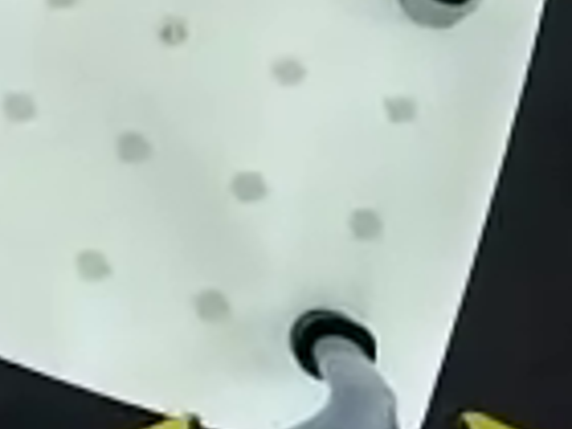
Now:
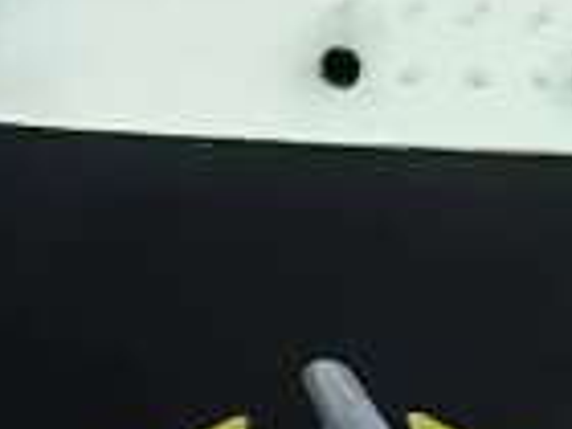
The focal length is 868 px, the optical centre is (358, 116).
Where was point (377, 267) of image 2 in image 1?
out of view
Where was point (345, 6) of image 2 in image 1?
out of view
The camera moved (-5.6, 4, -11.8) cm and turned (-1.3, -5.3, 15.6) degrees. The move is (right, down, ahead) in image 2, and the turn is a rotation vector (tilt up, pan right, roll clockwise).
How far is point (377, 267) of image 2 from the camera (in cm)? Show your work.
Match in image 1: out of view, so can't triangulate
Depth by eye ≈ 25.1 cm
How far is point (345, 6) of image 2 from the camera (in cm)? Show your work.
Match in image 1: out of view, so can't triangulate
Depth by eye ≈ 25.5 cm
